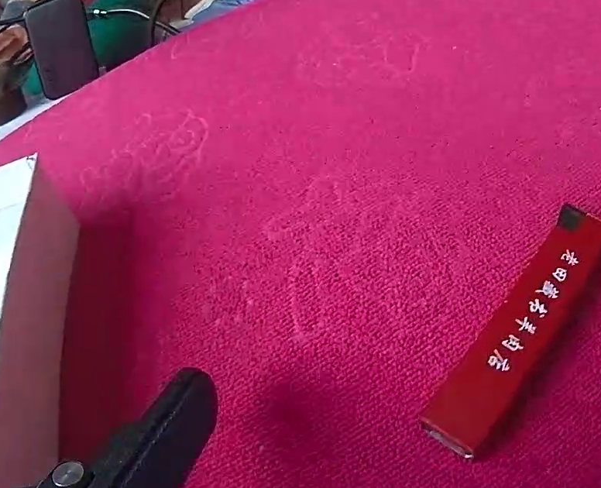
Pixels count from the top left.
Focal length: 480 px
Compute the depth of point [367, 434] in camera coordinates. Use centimeters.
11.5

In terms of depth, which comes first from the camera: the red case or point [83, 304]?
red case

Point to a white tray, then give the depth in centimeters.
[31, 235], 14.2 cm

Tell me the distance from the camera to point [29, 395]. Use centimeters.
12.2

